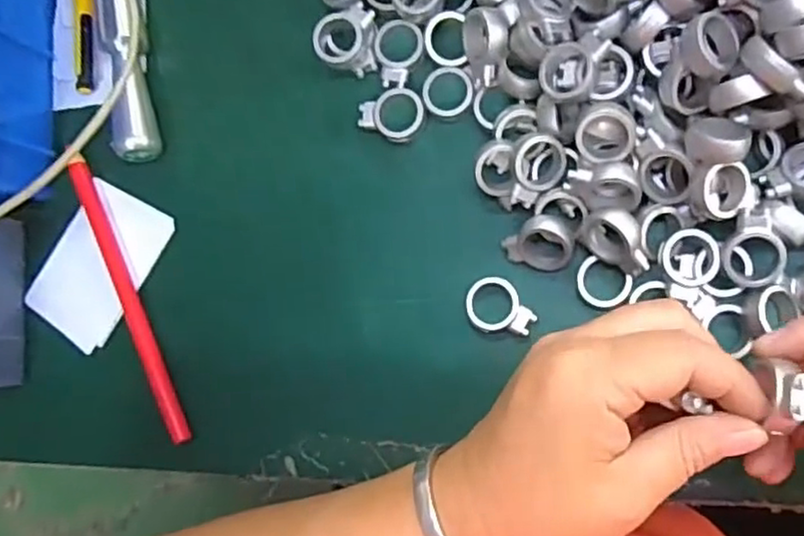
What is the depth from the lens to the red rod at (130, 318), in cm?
34.8
